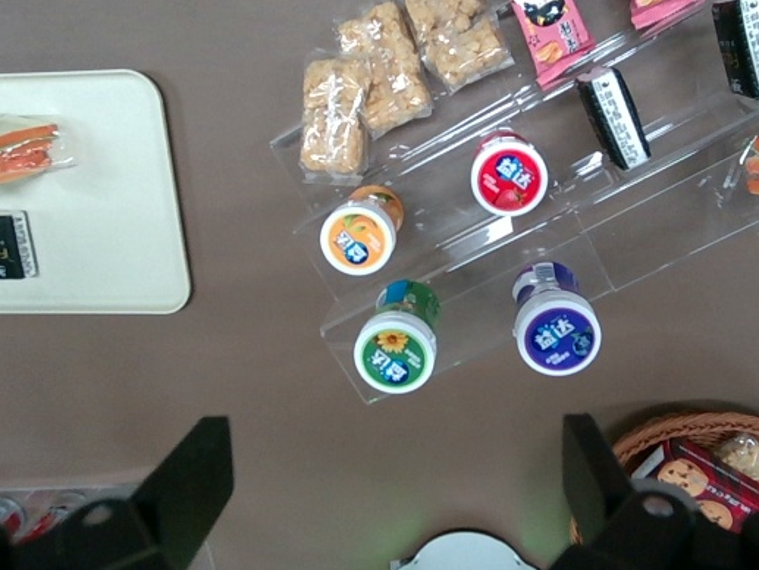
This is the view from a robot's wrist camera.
The side of the gripper that the green gum at column 398, row 348 is on is the left.
The forward offset of the green gum at column 398, row 348 from the gripper's fingertips along the gripper's axis is 21.6 cm.
